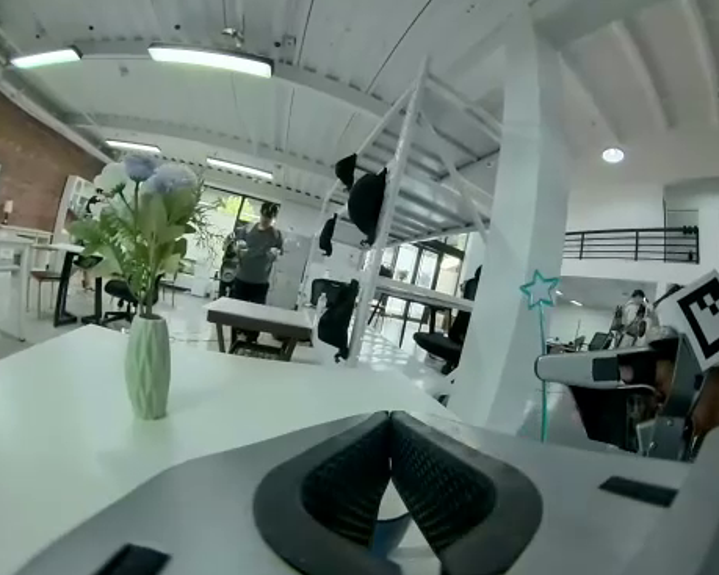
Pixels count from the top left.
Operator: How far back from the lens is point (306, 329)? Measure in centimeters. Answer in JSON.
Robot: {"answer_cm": 152.3}
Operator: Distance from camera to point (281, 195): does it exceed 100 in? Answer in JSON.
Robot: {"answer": true}
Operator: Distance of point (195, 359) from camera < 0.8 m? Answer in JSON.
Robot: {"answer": true}
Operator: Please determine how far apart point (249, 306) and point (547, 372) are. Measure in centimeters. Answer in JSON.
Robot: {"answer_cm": 189.6}
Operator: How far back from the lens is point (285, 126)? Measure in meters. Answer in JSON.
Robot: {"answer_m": 3.250}
